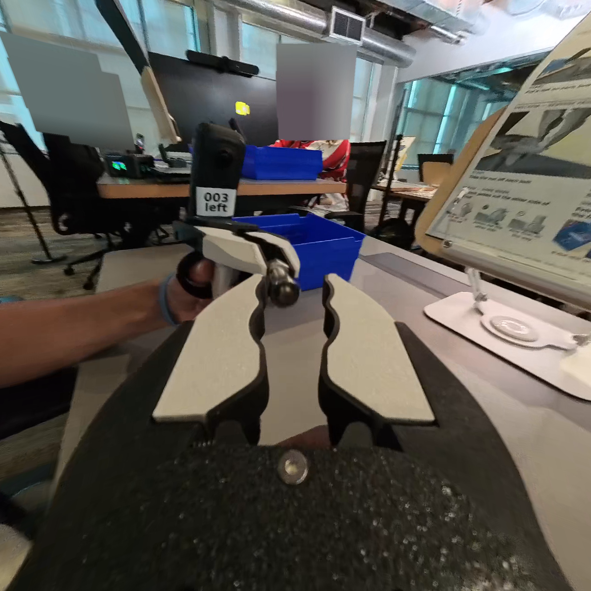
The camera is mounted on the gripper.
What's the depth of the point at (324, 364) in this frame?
Roughly 7.6 cm
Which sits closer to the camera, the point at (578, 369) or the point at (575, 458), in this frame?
The point at (575, 458)
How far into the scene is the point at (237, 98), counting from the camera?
Roughly 331.9 cm
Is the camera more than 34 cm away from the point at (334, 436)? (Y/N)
N
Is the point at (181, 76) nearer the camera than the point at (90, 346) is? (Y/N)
N
